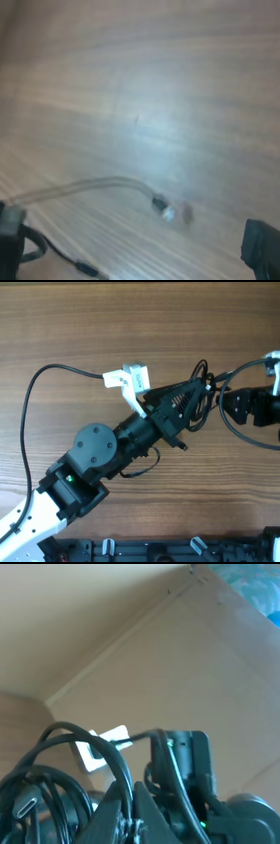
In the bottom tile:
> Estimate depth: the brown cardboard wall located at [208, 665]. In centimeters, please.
83 centimeters
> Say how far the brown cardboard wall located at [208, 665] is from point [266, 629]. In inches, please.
8 inches
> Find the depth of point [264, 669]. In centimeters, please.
77 centimeters
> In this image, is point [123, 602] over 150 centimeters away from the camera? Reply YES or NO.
NO
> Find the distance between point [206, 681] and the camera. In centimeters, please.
82 centimeters
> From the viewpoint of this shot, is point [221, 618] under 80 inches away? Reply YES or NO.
YES
